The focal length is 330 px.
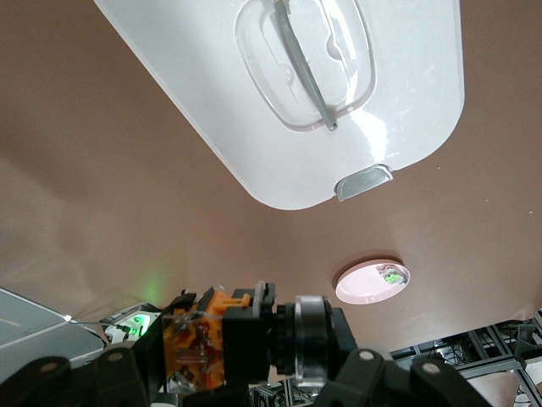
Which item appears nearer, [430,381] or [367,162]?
[430,381]

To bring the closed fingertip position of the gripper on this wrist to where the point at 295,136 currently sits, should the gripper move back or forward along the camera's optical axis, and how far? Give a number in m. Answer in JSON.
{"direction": "forward", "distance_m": 0.152}

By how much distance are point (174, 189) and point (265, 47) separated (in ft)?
1.13

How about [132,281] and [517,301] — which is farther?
[517,301]

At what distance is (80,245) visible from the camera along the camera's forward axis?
62.2cm

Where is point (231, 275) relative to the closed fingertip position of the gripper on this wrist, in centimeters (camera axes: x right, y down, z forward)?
(-8.5, 9.3, 57.8)

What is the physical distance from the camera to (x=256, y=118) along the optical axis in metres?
0.30

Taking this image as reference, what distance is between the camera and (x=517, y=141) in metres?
0.54

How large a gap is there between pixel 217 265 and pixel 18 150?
403 millimetres

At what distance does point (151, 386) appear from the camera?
0.12 metres

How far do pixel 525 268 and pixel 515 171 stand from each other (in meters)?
0.41

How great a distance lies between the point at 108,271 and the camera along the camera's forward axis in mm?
687

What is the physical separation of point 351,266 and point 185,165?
450 mm

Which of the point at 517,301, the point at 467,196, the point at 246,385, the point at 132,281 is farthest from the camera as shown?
the point at 517,301

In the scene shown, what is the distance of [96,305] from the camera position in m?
0.78

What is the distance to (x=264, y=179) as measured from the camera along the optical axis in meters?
0.35

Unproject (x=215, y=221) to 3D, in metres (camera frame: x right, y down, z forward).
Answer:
(-0.108, 0.027, 0.610)

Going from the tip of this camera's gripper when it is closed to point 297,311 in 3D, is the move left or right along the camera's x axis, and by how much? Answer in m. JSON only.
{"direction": "right", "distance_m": 0.020}

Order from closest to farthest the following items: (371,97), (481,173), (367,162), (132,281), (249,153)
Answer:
(371,97) < (249,153) < (367,162) < (481,173) < (132,281)

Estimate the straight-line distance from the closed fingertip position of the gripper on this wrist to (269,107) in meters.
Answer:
0.20

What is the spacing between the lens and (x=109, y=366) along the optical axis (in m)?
0.11

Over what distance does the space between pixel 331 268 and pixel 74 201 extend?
21.07 inches

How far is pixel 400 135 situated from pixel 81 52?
374 mm

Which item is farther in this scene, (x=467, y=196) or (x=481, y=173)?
(x=467, y=196)

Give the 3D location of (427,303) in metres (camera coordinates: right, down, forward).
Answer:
(0.442, 0.279, 0.940)

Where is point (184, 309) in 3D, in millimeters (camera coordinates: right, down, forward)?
(-37, 42, 136)

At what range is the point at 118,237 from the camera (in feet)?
2.02
